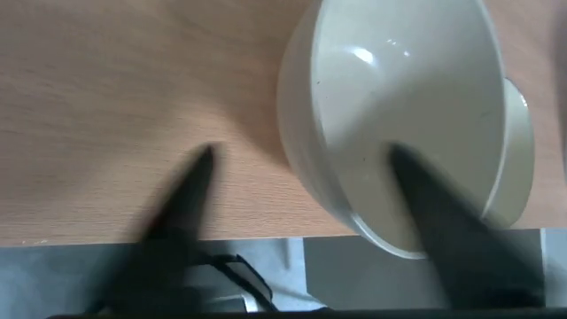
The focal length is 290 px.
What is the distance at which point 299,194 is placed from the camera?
0.534ft

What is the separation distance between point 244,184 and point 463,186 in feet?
0.42

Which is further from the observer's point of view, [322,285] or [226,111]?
[322,285]

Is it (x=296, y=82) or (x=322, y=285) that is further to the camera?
(x=322, y=285)

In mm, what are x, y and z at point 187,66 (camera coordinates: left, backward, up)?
(43, -130, 43)

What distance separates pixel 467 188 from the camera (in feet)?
0.54

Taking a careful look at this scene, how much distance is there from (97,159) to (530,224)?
45.9 cm

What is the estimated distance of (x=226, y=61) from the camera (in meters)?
0.14

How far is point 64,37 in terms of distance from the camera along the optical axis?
0.348ft

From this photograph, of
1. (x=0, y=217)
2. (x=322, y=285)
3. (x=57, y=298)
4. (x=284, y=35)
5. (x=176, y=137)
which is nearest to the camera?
(x=0, y=217)

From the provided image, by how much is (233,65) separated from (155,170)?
0.06m

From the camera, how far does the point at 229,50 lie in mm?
142

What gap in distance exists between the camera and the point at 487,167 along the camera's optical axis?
16.3cm

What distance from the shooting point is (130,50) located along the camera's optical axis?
0.12 meters

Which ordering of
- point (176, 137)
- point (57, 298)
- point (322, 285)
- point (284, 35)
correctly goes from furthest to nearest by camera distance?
1. point (322, 285)
2. point (57, 298)
3. point (284, 35)
4. point (176, 137)

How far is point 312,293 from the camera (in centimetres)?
97.2

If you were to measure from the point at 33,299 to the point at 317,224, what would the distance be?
0.89m

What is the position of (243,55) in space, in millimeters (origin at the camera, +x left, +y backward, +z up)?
(20, -146, 54)

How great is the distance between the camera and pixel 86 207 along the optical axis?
0.351ft

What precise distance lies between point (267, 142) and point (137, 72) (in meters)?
0.07

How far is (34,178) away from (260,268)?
0.99 m

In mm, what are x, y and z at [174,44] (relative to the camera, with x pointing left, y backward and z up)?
(48, -128, 52)

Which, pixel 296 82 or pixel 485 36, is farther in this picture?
pixel 485 36
